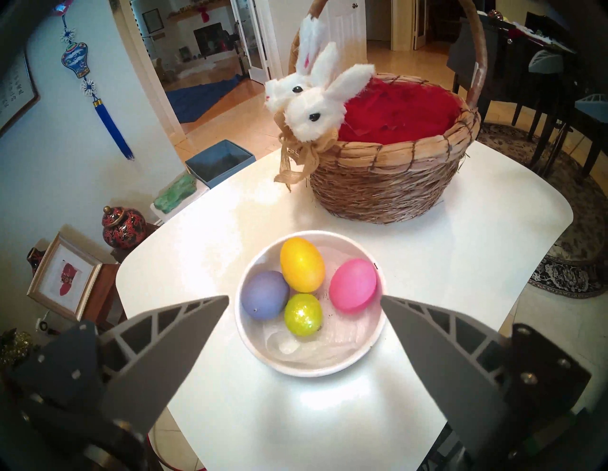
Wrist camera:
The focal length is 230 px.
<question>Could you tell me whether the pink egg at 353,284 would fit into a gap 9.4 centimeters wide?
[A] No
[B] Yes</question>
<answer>B</answer>
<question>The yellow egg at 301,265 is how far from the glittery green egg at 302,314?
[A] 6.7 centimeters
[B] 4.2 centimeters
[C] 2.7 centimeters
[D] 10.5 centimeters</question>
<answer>B</answer>
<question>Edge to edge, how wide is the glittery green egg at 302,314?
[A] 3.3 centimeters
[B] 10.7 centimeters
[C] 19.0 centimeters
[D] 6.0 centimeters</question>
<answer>A</answer>
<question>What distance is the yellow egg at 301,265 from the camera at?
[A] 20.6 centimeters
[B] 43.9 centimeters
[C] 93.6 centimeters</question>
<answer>A</answer>
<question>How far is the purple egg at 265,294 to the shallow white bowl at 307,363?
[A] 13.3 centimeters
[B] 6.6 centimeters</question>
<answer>B</answer>
